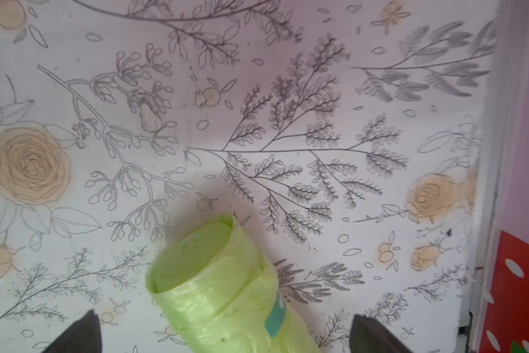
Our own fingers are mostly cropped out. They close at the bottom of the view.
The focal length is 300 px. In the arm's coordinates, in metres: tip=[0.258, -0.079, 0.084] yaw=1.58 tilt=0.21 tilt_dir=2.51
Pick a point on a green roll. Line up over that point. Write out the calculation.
Green roll: pixel (211, 281)
Spot straight below the gripper: (210, 247)
Gap right in the picture ~ 0.000 m
Gap up in the picture ~ -0.012 m
Picture right, in the arm's axes = (cos(yaw), sin(yaw)) = (cos(1.58), sin(1.58)) = (-0.009, 1.000)
Picture up, in the arm's axes = (-sin(yaw), cos(yaw)) = (-1.000, -0.009)
Move = gap right * picture right + gap up * picture up = 0.000 * (-0.009, 1.000) + (-0.012) * (-1.000, -0.009) = (0.012, 0.000) m
New position = tip + move = (0.258, -0.079) + (0.012, 0.000) = (0.270, -0.079) m
Distance to move = sqrt(0.012**2 + 0.000**2) = 0.012 m
Already lined up (within 0.02 m)? 0.012 < 0.02, so yes
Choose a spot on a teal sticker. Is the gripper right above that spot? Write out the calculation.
Teal sticker: pixel (273, 323)
Spot straight below the gripper: (210, 247)
Gap right in the picture ~ 0.034 m
Gap up in the picture ~ -0.045 m
Picture right, in the arm's axes = (cos(yaw), sin(yaw)) = (cos(1.58), sin(1.58)) = (-0.009, 1.000)
Picture up, in the arm's axes = (-sin(yaw), cos(yaw)) = (-1.000, -0.009)
Move = gap right * picture right + gap up * picture up = 0.034 * (-0.009, 1.000) + (-0.045) * (-1.000, -0.009) = (0.045, 0.034) m
New position = tip + move = (0.258, -0.079) + (0.045, 0.034) = (0.303, -0.045) m
Distance to move = sqrt(0.045**2 + 0.034**2) = 0.056 m
Lined up (within 0.02 m)? 0.056 >= 0.02, so no
